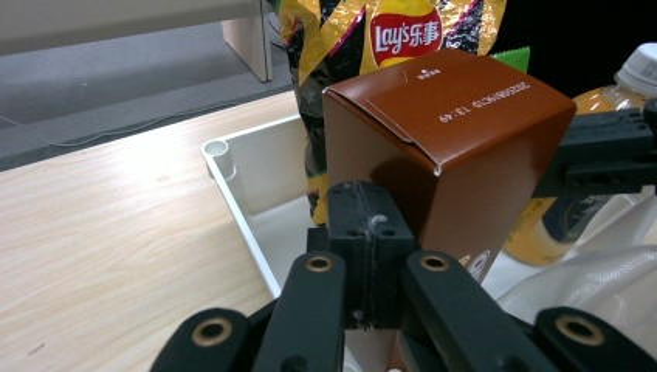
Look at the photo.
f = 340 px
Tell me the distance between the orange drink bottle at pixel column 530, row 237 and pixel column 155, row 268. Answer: 29.2 cm
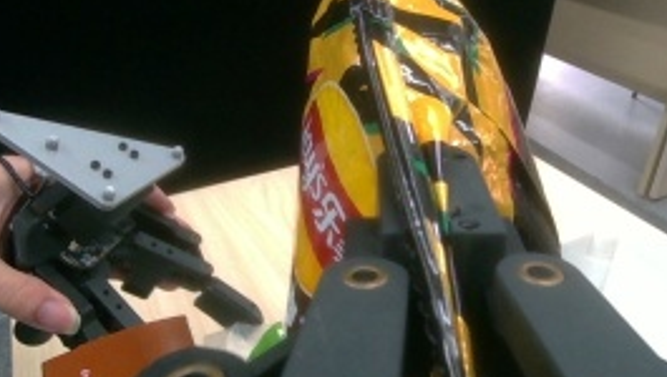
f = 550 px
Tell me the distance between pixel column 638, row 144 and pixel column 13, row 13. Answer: 212.9 cm
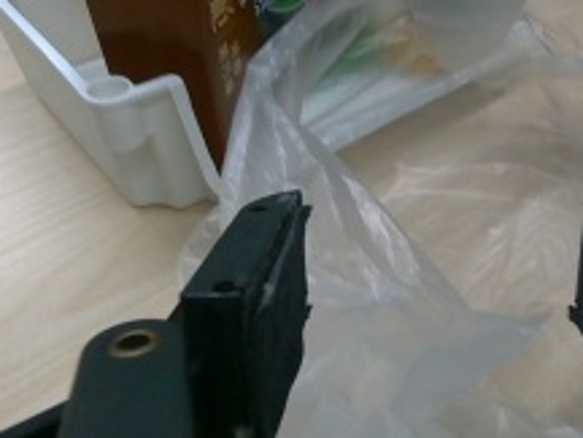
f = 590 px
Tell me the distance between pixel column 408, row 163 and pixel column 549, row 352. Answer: 12.9 cm
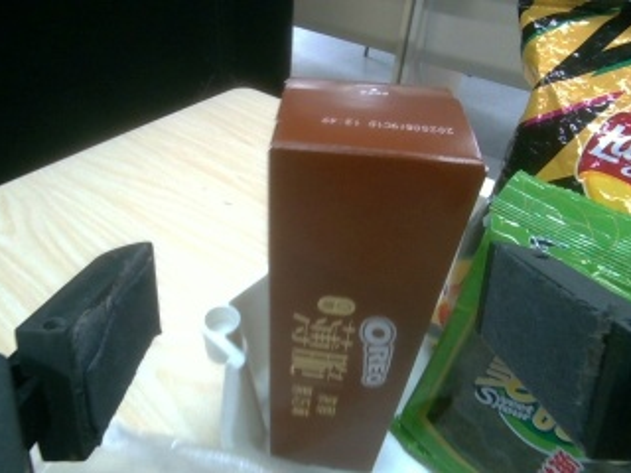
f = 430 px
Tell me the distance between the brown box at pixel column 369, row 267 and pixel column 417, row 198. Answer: 2.6 cm
